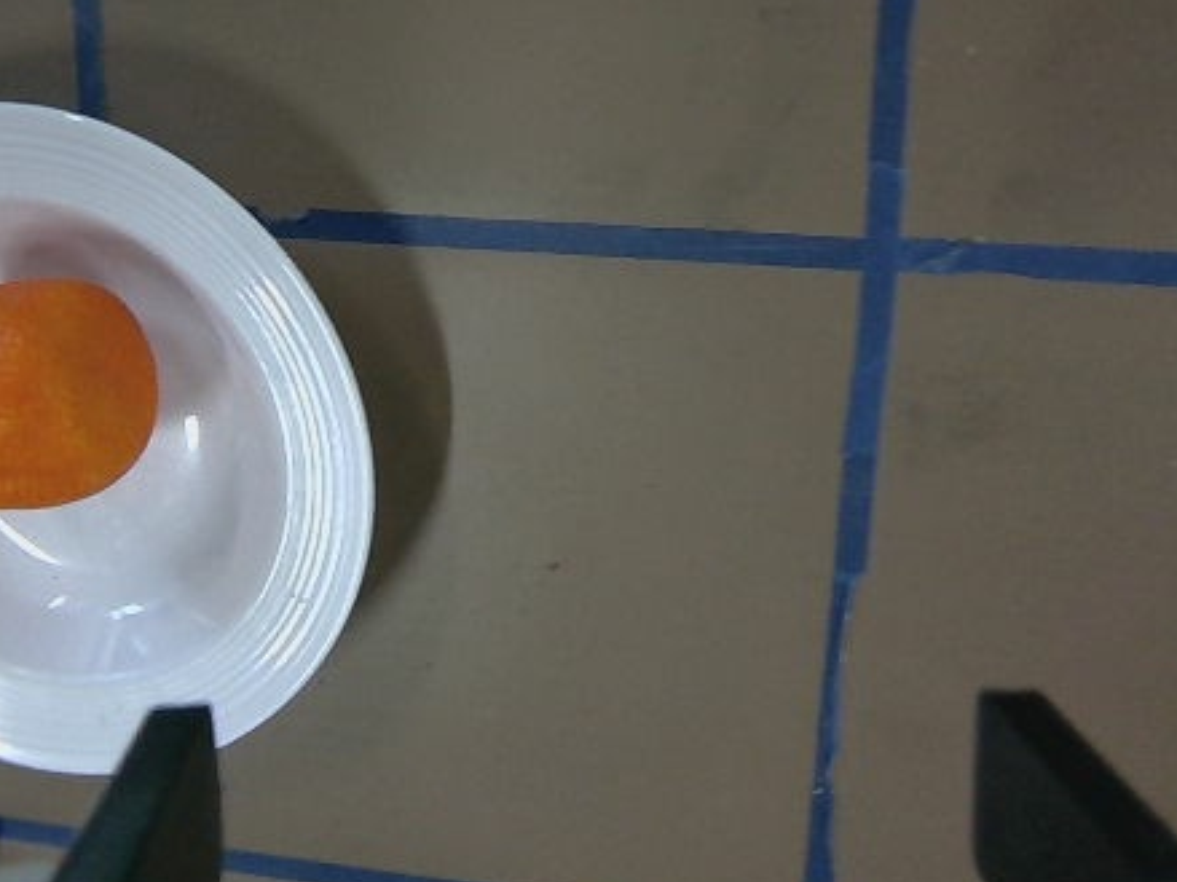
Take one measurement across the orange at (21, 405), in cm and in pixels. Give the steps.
True span ≈ 6.6 cm
Edges: (21, 282), (21, 508)
Span in pixels = 508 - 282 = 226 px
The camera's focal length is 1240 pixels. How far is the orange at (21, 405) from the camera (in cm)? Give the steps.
Distance = focal length · true span / span in pixels = 1240 · 6.6 / 226 = 36.2 cm
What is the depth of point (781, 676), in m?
0.400
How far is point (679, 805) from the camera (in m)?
0.417
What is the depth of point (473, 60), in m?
0.372
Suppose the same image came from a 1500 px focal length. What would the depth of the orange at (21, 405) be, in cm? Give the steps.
Distance = focal length · true span / span in pixels = 1500 · 6.6 / 226 = 43.8 cm
